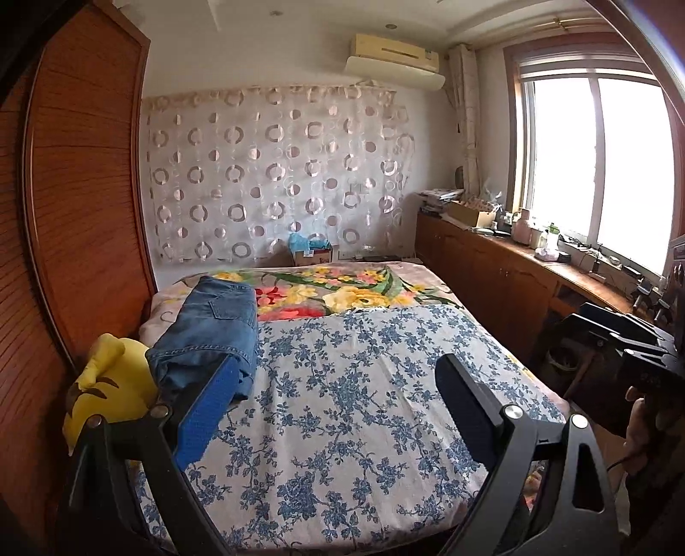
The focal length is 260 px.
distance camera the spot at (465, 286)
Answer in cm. Approx. 165.8 cm.
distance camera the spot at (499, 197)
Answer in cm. Approx. 160.9 cm.
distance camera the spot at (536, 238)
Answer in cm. Approx. 123.4 cm.
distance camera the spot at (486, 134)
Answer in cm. Approx. 157.0 cm.
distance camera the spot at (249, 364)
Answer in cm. Approx. 36.9 cm.
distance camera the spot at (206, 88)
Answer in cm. Approx. 135.7 cm.
